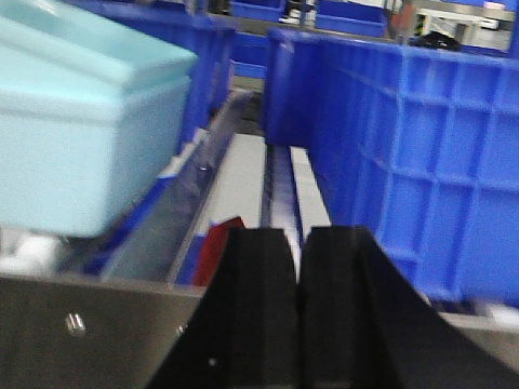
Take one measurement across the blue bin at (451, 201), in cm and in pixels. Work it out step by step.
Physical span ≈ 16.1 cm
Edge pixels: (439, 298), (470, 56)
Span in pixels = √((470 - 439)² + (298 - 56)²) = 244 px
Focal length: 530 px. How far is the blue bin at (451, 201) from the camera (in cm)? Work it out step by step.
Distance = focal length × physical span / span in pixels = 530 × 16.1 / 244 = 35.0 cm
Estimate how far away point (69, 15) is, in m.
0.585
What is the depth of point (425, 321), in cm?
8.0
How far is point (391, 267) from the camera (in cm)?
9.7
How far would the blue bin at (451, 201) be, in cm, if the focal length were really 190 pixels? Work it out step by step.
Distance = focal length × physical span / span in pixels = 190 × 16.1 / 244 = 12.5 cm
